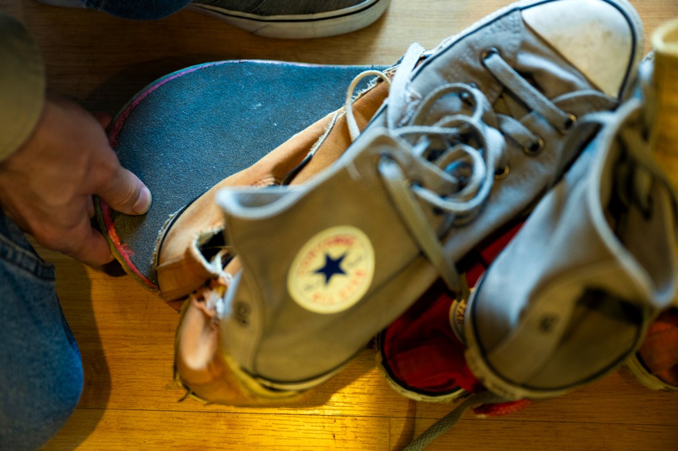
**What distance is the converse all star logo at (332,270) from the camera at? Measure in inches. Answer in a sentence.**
The estimated depth of the converse all star logo at (332,270) from the camera is 17 inches.

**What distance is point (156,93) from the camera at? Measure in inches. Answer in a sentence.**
The estimated depth of point (156,93) from the camera is 23 inches.

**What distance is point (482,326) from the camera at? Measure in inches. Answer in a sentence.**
The estimated depth of point (482,326) from the camera is 17 inches.

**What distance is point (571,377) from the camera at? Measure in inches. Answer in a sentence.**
The estimated depth of point (571,377) from the camera is 16 inches.

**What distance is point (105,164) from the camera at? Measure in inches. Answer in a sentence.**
The estimated depth of point (105,164) from the camera is 19 inches.

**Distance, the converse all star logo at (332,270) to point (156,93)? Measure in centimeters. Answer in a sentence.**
The 3D distance between the converse all star logo at (332,270) and point (156,93) comes to 25 centimeters.

